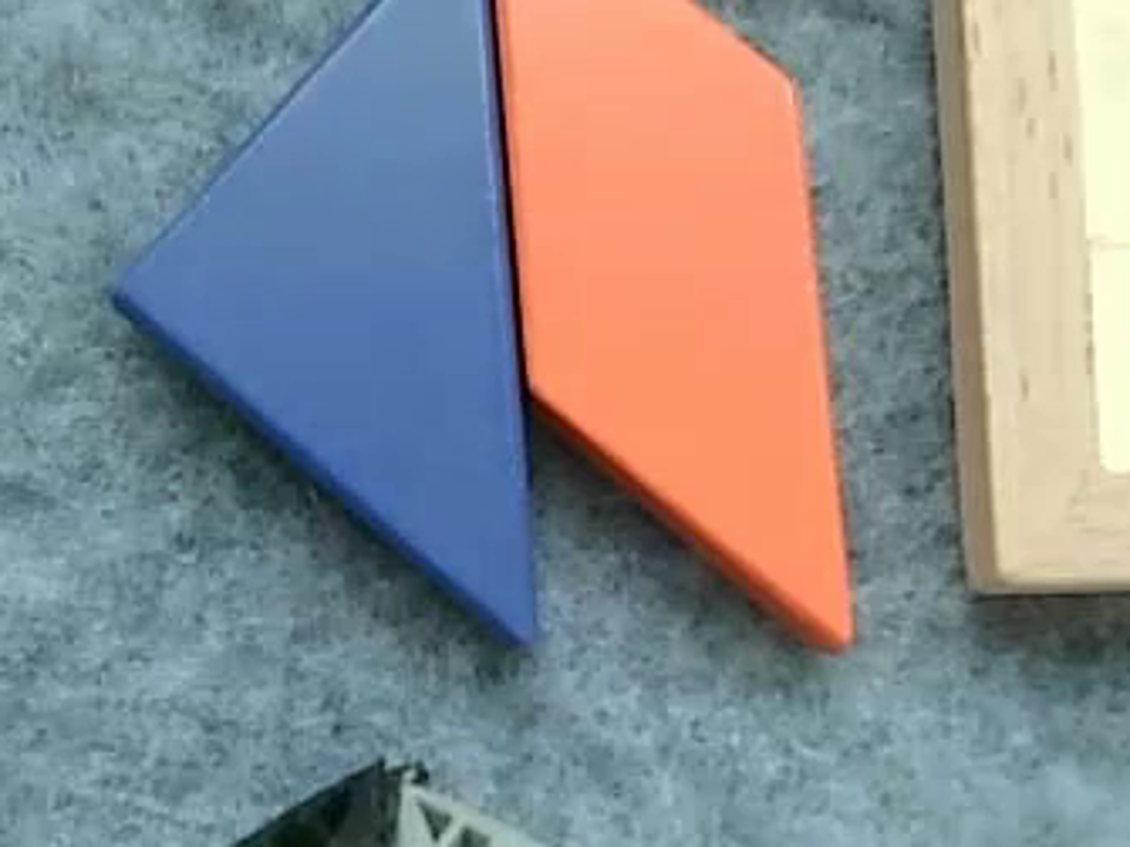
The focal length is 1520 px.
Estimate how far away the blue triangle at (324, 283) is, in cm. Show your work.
Physical size ≈ 3.3 cm
Edges: (116, 300), (509, 269)
Apparent size = √((509 - 116)² + (300 - 269)²) = 394 px
Depth = focal length × physical size / apparent size = 1520 × 3.3 / 394 = 12.7 cm
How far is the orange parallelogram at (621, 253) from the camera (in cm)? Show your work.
Physical size ≈ 2.5 cm
Edges: (518, 264), (813, 235)
Apparent size = √((813 - 518)² + (264 - 235)²) = 296 px
Depth = focal length × physical size / apparent size = 1520 × 2.5 / 296 = 12.8 cm
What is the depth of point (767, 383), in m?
0.127
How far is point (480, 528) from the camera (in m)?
0.125
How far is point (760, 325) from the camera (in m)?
0.127
